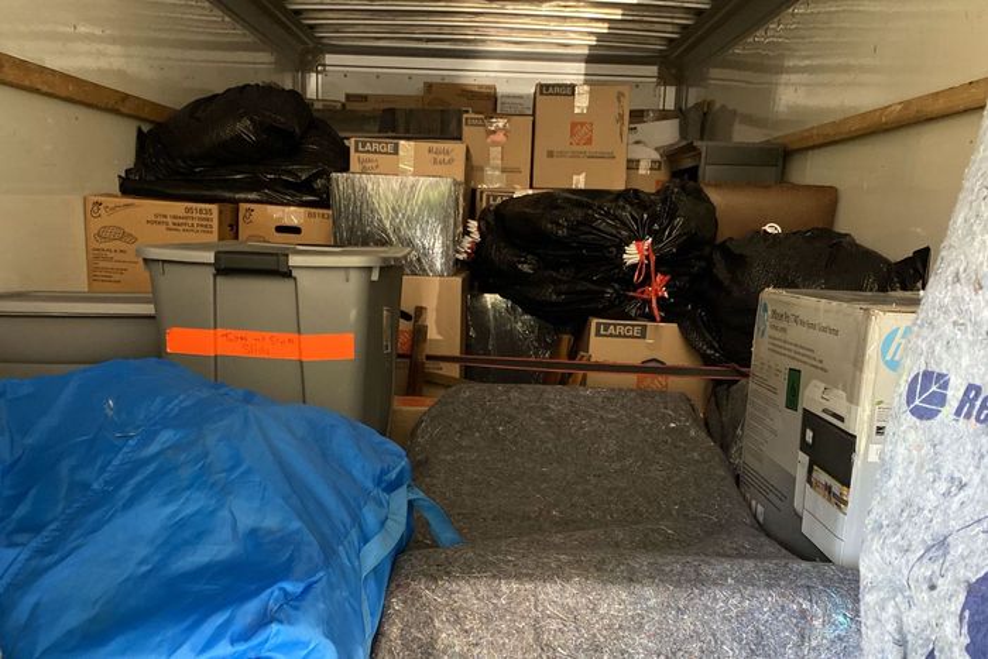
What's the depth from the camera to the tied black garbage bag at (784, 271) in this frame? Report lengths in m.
2.31 metres.

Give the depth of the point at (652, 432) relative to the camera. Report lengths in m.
2.03 metres.

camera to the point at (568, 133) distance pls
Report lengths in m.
3.41 metres.

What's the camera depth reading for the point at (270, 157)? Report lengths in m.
2.85 metres.

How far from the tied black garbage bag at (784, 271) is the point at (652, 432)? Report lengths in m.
0.66 metres.

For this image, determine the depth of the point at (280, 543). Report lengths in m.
1.07 metres.

